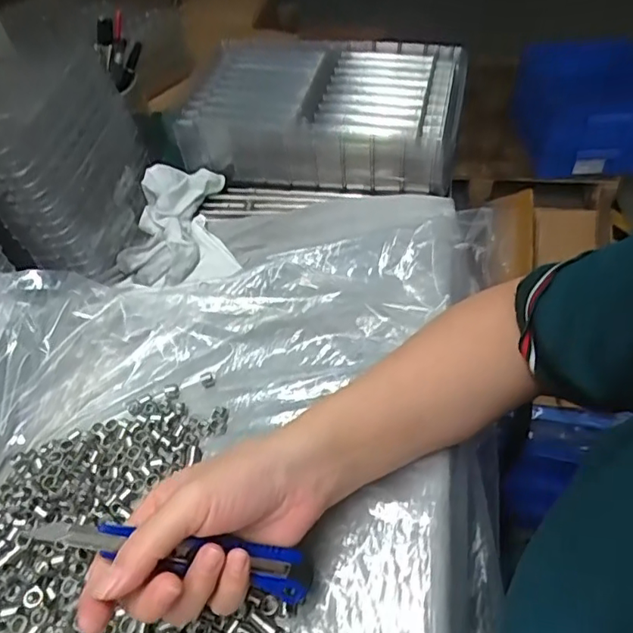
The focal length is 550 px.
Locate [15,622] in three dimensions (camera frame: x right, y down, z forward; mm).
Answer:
(-179, 182, 327)

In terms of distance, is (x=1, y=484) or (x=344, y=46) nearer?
(x=1, y=484)

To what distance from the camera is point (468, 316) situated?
0.371 metres

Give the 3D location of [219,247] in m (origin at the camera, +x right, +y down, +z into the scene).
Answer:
(-0.092, -0.065, 0.517)

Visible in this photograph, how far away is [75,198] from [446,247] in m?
0.316

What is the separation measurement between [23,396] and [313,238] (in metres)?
0.277

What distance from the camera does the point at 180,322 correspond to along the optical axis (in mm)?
446

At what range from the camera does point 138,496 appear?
1.223ft

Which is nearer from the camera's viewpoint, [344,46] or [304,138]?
[304,138]

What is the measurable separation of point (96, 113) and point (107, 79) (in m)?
0.038

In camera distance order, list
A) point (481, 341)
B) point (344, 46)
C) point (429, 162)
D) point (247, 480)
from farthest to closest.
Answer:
point (344, 46), point (429, 162), point (481, 341), point (247, 480)

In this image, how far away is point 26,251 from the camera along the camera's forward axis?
0.452m

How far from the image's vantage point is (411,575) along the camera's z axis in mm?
320

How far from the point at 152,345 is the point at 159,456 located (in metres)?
0.096

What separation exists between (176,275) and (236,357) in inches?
4.18

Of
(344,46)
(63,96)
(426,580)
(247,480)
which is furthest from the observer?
(344,46)

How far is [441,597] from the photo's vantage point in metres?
0.311

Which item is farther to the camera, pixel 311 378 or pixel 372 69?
pixel 372 69

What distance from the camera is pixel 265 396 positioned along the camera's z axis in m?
0.416

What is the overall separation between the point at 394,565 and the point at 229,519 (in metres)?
0.114

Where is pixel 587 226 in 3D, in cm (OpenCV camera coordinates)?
(43.1, -14.2, 87.1)

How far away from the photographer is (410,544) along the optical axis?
0.331 m

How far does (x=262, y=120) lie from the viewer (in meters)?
0.539
